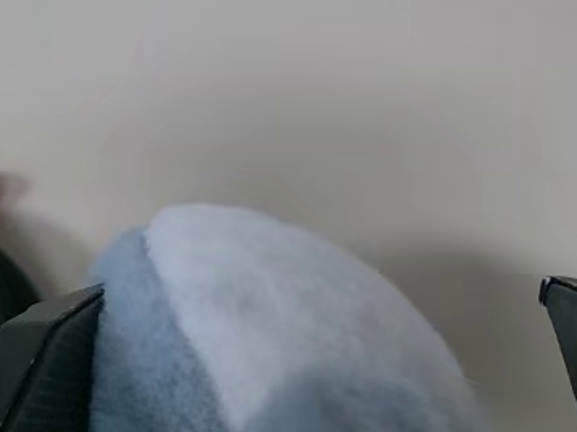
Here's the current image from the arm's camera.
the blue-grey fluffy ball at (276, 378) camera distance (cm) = 7.5
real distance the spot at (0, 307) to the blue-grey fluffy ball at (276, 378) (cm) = 8.3
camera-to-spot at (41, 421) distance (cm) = 6.7
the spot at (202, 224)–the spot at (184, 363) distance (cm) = 2.5
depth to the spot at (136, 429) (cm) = 7.8
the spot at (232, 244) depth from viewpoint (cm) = 9.1
